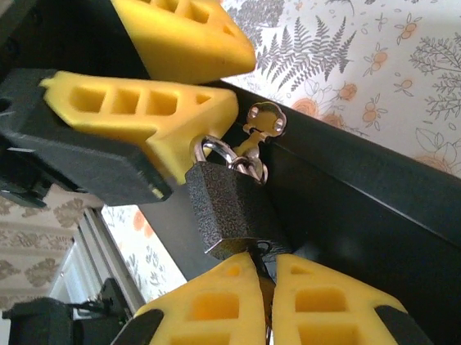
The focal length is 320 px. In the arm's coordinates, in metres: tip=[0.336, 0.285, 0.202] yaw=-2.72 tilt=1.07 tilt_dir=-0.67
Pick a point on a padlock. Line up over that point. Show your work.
Padlock: at (235, 214)
Where the gripper would land: (441, 286)
Error right in the image ≈ -0.001 m
Error up in the image ≈ 0.014 m
Image right, in the arm's axes = (cos(yaw), sin(yaw)) = (cos(-2.72), sin(-2.72)) = (-0.912, -0.409)
Image up, in the arm's axes = (-sin(yaw), cos(yaw)) = (0.409, -0.912)
Move = error right · image right + error up · image up = -0.001 · (-0.912, -0.409) + 0.014 · (0.409, -0.912) = (0.007, -0.012) m
New position = tip + move = (0.336, 0.285) + (0.007, -0.012) = (0.343, 0.273) m
Distance to move = √(0.007² + (-0.012)²) = 0.014 m
Lined up before moving (within 0.02 m)? 0.014 < 0.02, so yes
